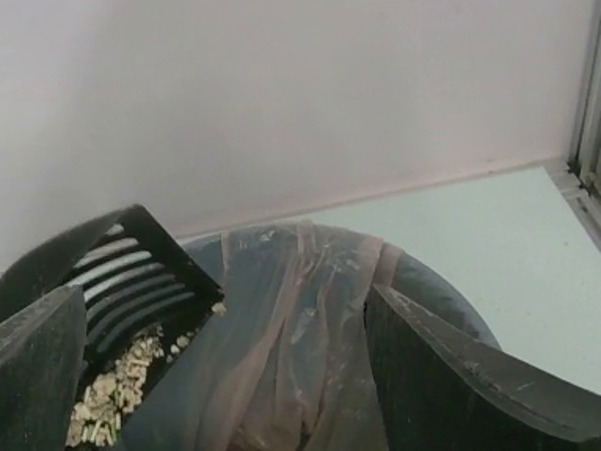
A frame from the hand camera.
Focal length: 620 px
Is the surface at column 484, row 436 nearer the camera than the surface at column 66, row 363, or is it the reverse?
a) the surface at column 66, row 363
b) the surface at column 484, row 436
b
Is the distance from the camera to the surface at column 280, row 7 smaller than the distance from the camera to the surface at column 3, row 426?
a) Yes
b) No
b
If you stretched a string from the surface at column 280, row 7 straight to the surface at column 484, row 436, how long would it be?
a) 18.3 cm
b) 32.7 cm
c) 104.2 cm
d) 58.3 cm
d
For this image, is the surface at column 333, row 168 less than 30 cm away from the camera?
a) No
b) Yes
a
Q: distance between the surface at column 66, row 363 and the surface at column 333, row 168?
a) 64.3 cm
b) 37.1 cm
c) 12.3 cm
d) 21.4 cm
a
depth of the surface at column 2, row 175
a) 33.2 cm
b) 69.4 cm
b
